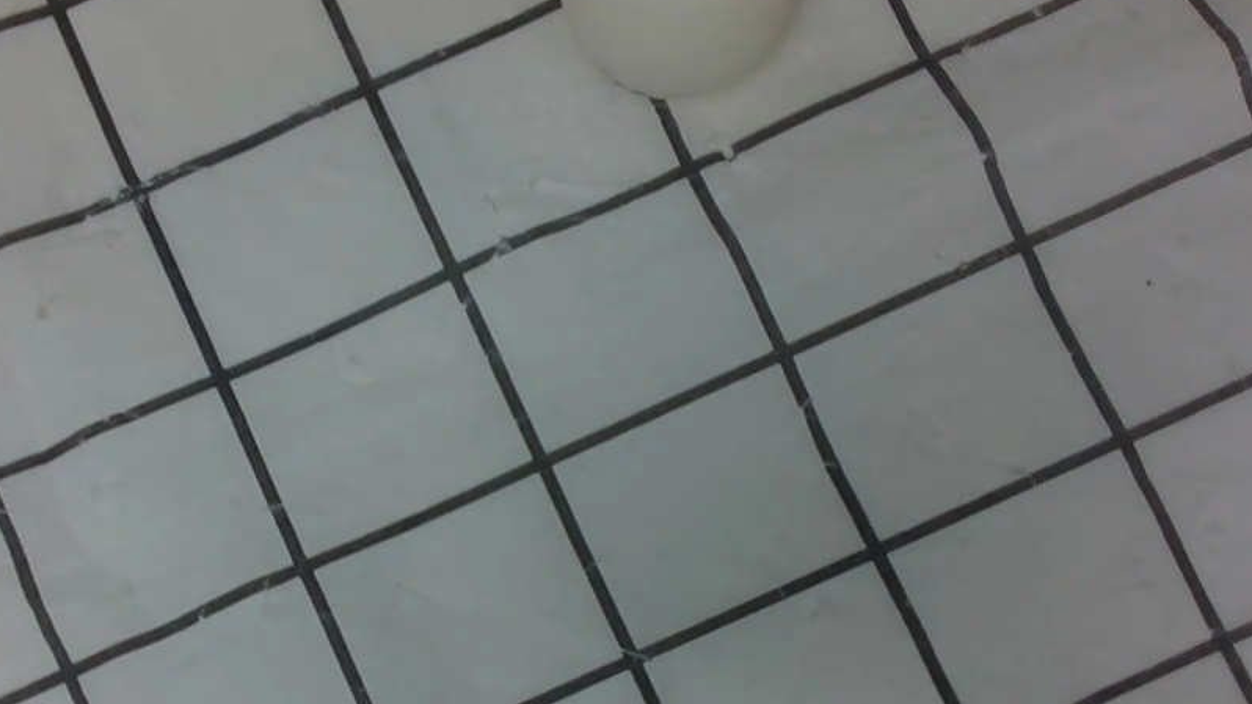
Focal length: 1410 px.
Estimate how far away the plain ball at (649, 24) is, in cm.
26.6
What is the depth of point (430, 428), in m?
0.266
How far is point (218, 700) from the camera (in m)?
0.263
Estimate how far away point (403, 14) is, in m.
0.276
